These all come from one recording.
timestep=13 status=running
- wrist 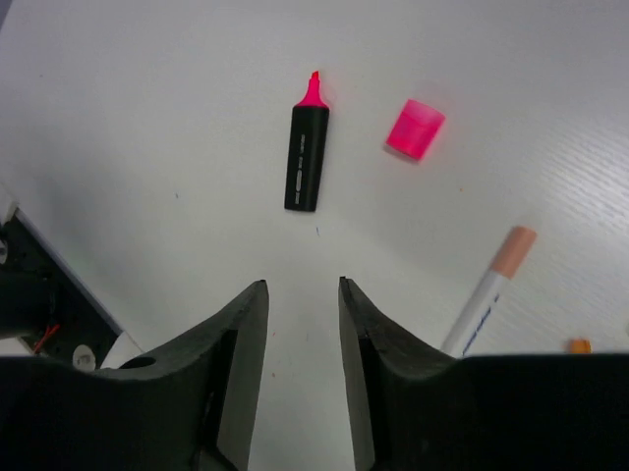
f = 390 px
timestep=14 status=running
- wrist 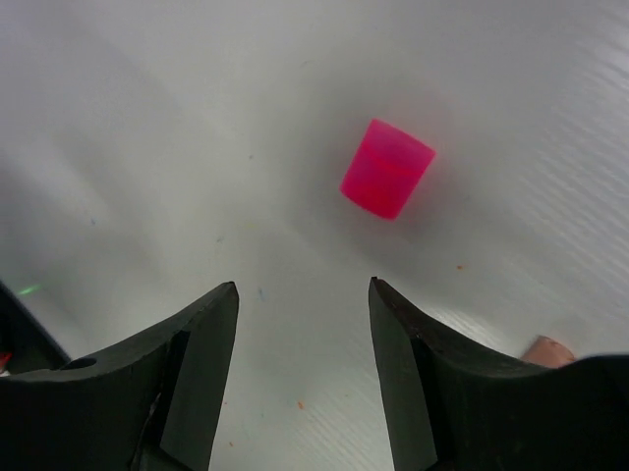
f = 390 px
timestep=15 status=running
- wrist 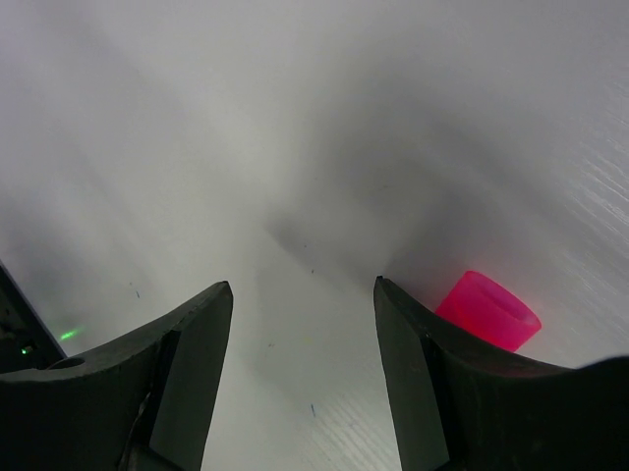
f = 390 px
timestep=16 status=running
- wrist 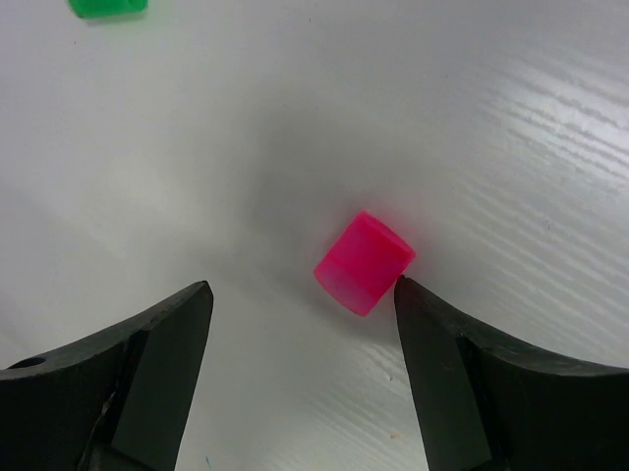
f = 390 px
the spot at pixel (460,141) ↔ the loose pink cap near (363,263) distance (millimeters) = 55
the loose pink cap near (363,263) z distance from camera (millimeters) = 143
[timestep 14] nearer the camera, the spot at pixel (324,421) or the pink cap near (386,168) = pink cap near (386,168)
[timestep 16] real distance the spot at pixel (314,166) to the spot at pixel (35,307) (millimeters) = 179
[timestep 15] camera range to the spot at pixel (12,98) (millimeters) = 283
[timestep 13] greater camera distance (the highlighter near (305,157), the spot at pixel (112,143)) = spot at pixel (112,143)
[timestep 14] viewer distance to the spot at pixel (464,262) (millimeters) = 150
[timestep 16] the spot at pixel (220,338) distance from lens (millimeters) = 180
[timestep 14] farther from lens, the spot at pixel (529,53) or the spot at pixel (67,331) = spot at pixel (67,331)
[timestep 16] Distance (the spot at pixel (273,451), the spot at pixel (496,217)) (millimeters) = 145
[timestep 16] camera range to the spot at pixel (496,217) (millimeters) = 136
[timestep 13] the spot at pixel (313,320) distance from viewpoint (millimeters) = 277
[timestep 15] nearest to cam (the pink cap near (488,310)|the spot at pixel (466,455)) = spot at pixel (466,455)
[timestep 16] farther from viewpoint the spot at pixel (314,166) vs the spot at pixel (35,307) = spot at pixel (35,307)
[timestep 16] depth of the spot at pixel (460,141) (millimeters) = 135
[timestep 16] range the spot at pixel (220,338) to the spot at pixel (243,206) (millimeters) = 64
